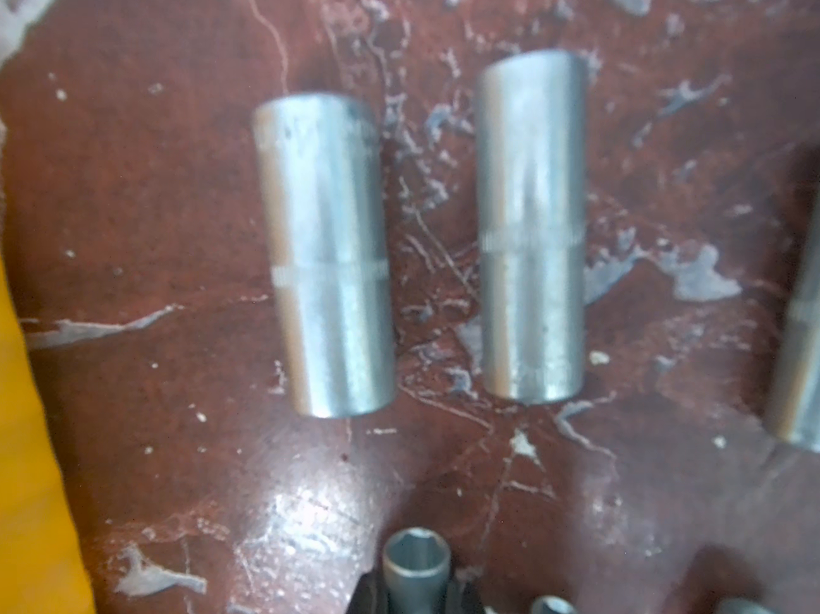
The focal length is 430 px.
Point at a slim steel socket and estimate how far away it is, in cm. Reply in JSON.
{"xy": [314, 131], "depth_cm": 6.2}
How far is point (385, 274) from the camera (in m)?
0.07
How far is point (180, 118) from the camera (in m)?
0.08
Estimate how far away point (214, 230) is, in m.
0.09
